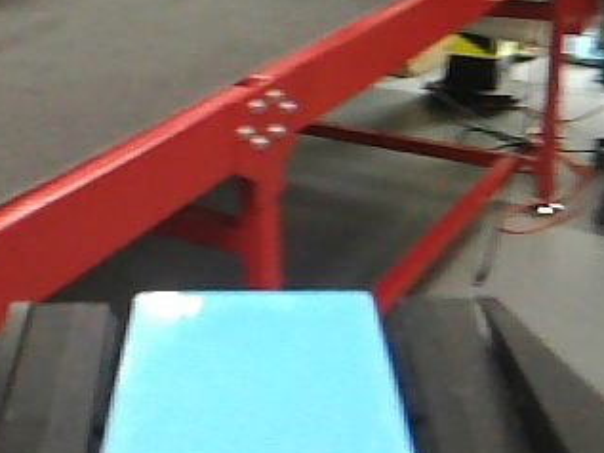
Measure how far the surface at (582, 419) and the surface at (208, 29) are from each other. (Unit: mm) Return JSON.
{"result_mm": 1341}
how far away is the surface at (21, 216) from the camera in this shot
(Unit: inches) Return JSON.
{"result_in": 34.2}
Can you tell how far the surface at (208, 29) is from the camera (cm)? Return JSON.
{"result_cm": 138.8}
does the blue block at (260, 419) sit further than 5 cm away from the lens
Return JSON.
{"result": true}
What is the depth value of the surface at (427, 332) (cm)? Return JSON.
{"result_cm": 11.0}
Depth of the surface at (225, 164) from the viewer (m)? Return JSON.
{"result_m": 1.124}
